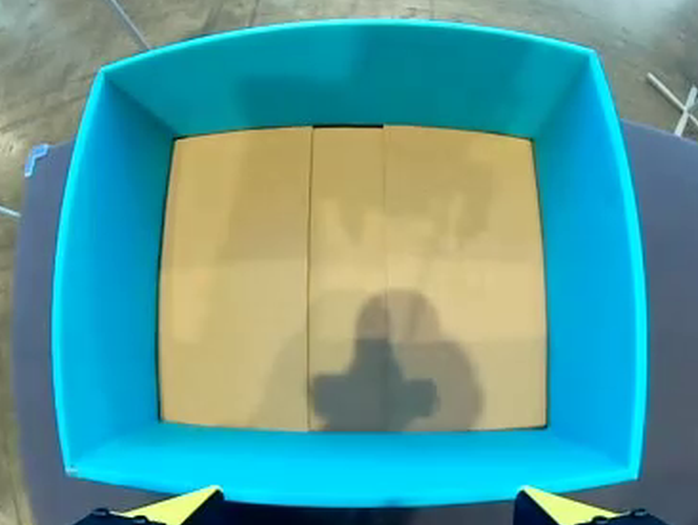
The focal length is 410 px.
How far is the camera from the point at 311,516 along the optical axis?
308mm

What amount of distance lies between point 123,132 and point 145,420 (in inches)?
9.80

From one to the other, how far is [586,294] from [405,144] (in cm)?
20.7

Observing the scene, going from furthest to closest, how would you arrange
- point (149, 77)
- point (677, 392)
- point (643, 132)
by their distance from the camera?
point (643, 132) → point (677, 392) → point (149, 77)

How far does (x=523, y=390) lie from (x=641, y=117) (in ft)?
5.052

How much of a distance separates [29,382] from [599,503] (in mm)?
643

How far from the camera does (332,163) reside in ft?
1.197

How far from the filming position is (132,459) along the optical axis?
0.221 meters

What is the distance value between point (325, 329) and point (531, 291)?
0.185 m

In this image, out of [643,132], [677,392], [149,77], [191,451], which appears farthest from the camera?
[643,132]

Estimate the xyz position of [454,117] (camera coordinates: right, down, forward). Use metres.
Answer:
(0.094, -0.137, 0.348)

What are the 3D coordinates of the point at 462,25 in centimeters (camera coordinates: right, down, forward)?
(7.3, -16.8, 23.8)

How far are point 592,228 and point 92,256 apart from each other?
1.186 feet

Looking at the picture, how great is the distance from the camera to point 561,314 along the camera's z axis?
302 millimetres

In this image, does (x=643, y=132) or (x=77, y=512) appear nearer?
(x=77, y=512)

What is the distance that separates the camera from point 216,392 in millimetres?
331

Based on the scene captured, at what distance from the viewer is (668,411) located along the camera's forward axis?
0.306 m

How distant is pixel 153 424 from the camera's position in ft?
1.037

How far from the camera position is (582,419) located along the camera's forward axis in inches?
9.79

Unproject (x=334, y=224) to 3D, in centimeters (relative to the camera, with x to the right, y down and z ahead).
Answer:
(-1.3, -3.4, 35.4)

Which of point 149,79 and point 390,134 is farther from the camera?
point 390,134

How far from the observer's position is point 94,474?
0.634ft
